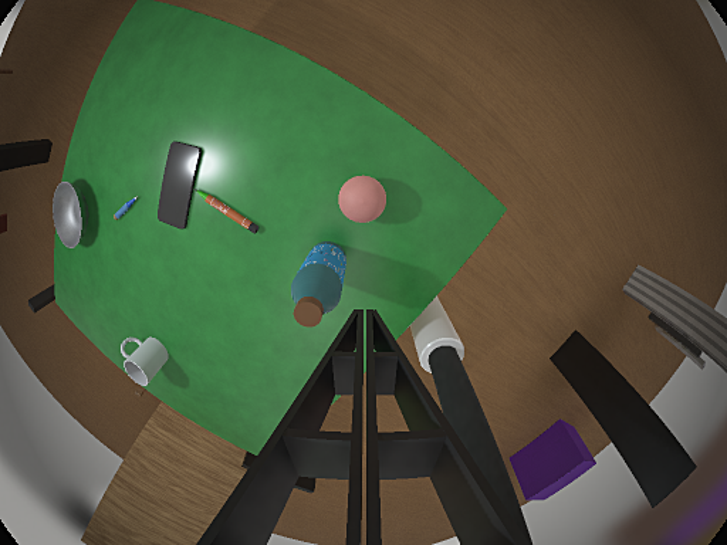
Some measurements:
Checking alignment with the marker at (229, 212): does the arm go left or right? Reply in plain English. To reach the marker at (229, 212), the hand has to go left.
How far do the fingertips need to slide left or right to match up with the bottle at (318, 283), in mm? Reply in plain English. In the left-right direction, the bottle at (318, 283) is displaced from the claw by 51 mm left.
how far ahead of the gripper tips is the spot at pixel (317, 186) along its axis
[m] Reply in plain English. In the pointing direction, the distance still to close between the jaws and the spot at pixel (317, 186) is 0.328 m.
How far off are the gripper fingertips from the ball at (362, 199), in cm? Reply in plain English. Measured at the fingertips, my distance to the ball at (362, 199) is 26.1 cm.
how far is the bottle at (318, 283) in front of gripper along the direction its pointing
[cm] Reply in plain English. In the gripper's forward direction, the gap from the tips to the bottle at (318, 283) measures 18.4 cm.
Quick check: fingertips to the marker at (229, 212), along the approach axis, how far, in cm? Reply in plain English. In the pointing direction, the distance still to close between the jaws and the marker at (229, 212) is 31.2 cm.
